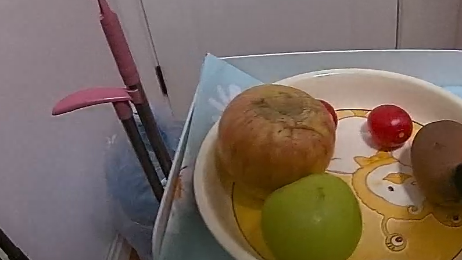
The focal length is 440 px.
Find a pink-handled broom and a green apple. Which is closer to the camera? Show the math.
Pink-handled broom: pixel (121, 58), depth ≈ 46.7 cm
Green apple: pixel (311, 221), depth ≈ 20.9 cm
Comparison: 20.9 < 46.7
Closer to the camera: green apple
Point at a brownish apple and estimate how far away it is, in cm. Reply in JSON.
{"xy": [276, 143], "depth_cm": 23.5}
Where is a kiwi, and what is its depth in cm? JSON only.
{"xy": [436, 157], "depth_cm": 24.7}
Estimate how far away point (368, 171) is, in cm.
29.0
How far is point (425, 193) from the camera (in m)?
0.25
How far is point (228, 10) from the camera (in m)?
1.23
